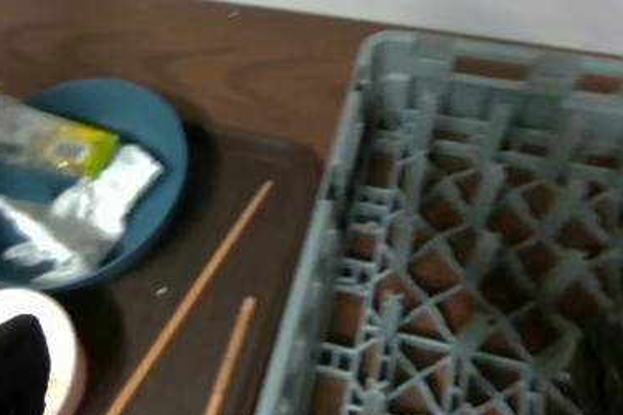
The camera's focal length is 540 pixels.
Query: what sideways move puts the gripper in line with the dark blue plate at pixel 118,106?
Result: 6.8 in to the left
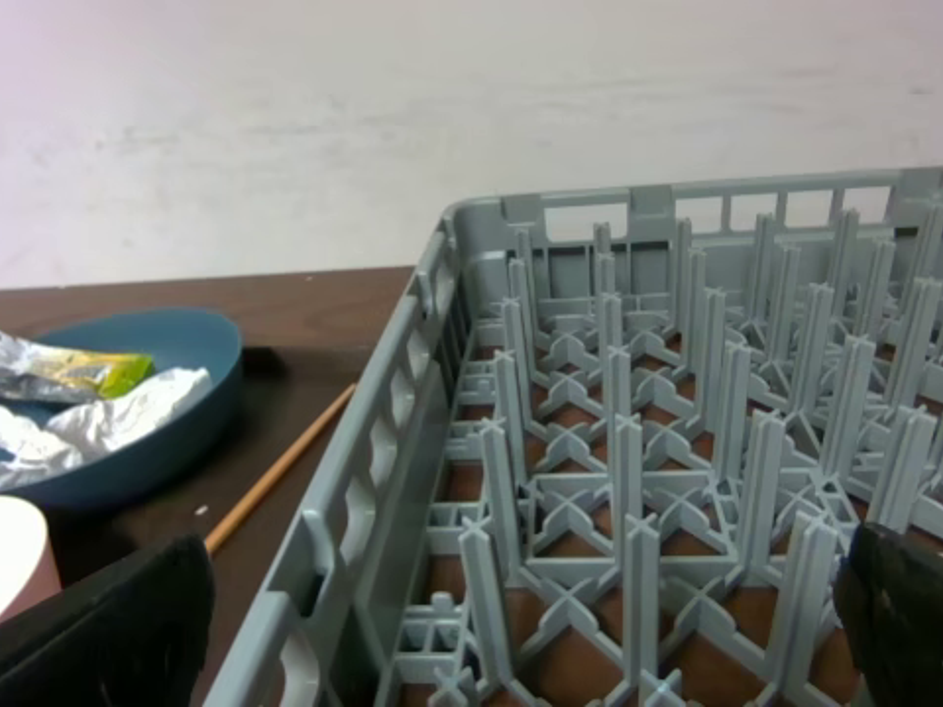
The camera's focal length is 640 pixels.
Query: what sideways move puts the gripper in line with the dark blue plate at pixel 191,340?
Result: 9.4 in to the left
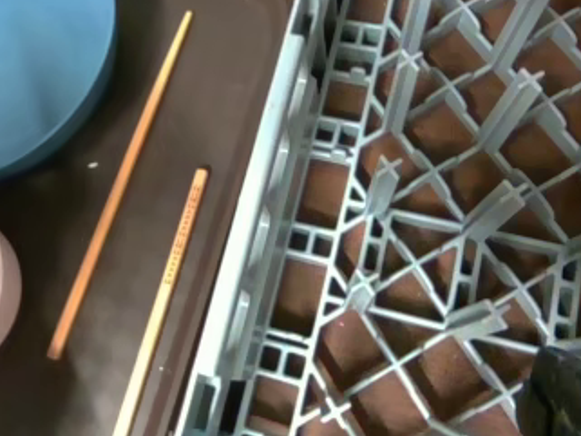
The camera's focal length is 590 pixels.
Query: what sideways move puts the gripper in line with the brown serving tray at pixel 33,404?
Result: 4.4 in to the left
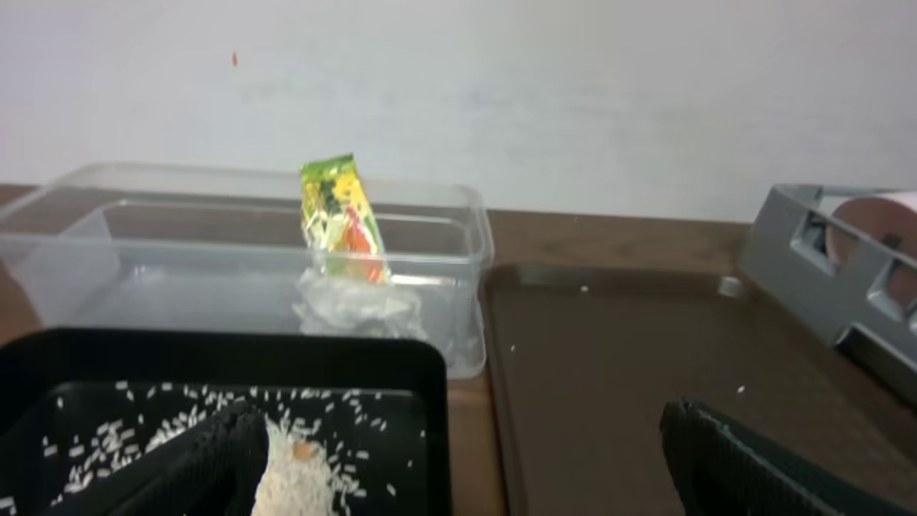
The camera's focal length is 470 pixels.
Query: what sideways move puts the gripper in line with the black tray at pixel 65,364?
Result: 10.2 in to the left
